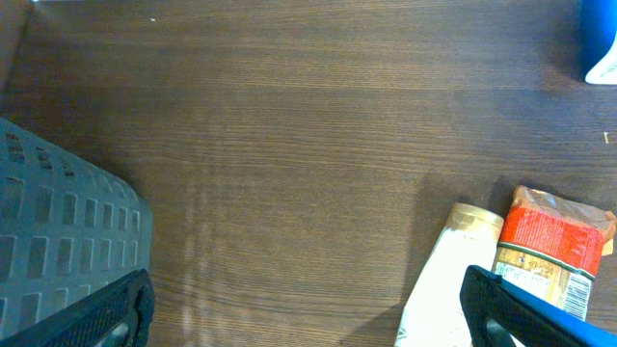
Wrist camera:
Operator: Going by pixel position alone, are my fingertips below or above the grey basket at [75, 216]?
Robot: below
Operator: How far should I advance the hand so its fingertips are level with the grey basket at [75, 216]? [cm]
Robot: 13.3
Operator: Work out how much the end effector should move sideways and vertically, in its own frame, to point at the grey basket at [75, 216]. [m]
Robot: left 0.184, down 0.065
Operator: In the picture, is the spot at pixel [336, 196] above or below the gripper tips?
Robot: above
